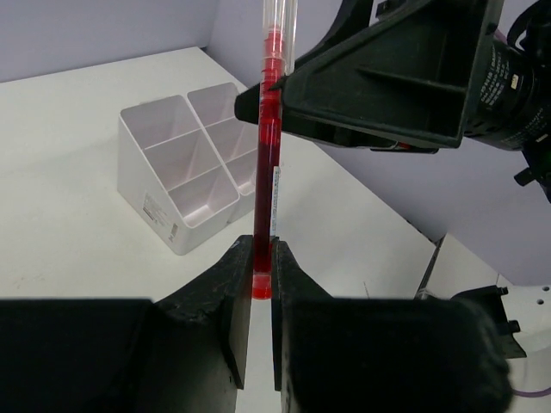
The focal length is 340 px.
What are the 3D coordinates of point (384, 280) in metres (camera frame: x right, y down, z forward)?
(0.184, 0.119, 0.571)

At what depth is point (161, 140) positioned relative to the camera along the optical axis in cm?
46.9

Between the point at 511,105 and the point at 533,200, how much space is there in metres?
0.51

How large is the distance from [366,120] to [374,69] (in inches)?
0.83

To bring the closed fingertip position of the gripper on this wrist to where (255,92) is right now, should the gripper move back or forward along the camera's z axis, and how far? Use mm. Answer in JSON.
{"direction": "forward", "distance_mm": 23}

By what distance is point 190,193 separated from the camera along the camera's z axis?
0.44 m

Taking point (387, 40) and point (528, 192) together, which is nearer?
point (387, 40)

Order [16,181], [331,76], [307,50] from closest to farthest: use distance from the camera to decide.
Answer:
[331,76] < [16,181] < [307,50]

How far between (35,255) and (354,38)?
16.05 inches

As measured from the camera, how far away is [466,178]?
638 mm

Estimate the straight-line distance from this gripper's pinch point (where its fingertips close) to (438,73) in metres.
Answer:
0.11

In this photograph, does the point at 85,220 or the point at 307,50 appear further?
the point at 307,50

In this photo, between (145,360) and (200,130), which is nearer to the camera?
(145,360)

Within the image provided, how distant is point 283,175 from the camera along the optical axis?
632 millimetres

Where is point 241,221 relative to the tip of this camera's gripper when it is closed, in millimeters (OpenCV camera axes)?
(-47, 2, 378)

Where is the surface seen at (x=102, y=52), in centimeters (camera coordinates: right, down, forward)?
(-31.4, -28.6, 60.9)

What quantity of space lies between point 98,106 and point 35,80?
0.10 metres

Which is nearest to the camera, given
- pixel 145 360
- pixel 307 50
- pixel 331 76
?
pixel 145 360

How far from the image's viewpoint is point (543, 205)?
1.924ft

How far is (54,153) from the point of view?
469 mm

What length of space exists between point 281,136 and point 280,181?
136 millimetres

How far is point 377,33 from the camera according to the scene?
13.7cm

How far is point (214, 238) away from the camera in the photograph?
48.8 cm

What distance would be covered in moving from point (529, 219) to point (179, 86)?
0.71 metres

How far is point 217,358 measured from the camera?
0.07 metres

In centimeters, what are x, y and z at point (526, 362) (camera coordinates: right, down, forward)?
(43.6, 26.6, 58.2)

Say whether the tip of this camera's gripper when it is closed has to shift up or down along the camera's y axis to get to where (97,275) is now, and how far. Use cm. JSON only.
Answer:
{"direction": "down", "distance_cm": 6.1}
